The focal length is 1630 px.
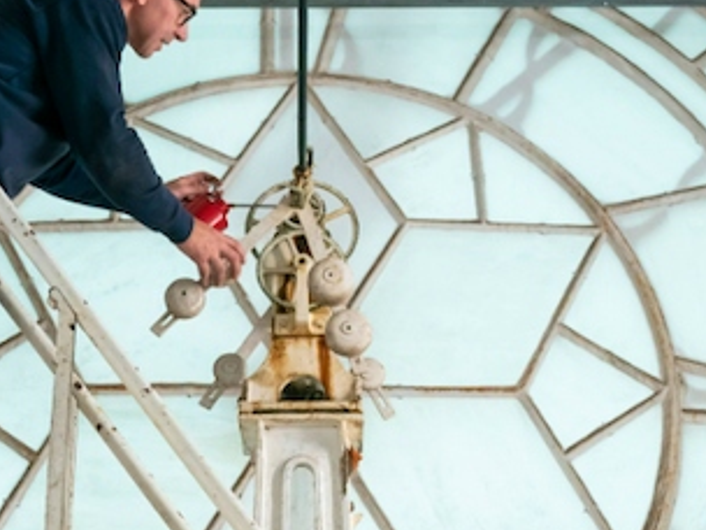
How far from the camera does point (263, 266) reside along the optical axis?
4.98 metres

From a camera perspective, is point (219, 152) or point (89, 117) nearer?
point (89, 117)

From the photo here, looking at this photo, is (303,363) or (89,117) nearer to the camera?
(89,117)

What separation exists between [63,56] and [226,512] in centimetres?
116

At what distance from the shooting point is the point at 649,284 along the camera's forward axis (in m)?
5.80

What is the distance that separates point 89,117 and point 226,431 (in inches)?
95.9

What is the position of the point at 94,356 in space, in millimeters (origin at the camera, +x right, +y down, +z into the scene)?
(-925, 327, 5801)

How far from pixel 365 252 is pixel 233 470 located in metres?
0.91

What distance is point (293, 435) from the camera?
4526 millimetres

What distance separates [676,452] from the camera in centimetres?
558

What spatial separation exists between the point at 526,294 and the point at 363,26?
120cm

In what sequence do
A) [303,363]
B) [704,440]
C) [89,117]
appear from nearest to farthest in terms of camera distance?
[89,117] < [303,363] < [704,440]

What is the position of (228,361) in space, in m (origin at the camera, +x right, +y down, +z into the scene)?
(-0.38, 0.30, 4.99)

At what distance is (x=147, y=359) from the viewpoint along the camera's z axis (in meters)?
5.74

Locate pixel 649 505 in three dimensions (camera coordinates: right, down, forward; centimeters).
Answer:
(101, 82, 556)

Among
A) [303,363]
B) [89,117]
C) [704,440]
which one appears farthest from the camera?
[704,440]

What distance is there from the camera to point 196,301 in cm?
444

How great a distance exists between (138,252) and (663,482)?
202 centimetres

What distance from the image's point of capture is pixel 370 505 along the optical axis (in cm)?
560

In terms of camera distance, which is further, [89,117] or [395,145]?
[395,145]

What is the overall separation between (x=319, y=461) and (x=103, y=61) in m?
1.51

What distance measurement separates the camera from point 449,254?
5.87 metres

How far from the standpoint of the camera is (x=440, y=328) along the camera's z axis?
5.80 meters
